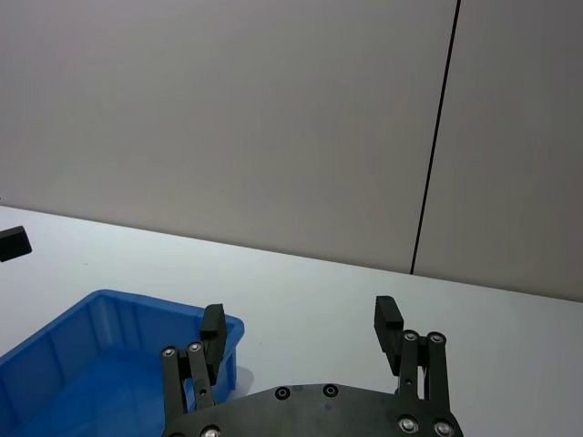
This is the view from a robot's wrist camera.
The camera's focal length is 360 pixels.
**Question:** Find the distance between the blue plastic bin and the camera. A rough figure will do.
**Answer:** 15 inches

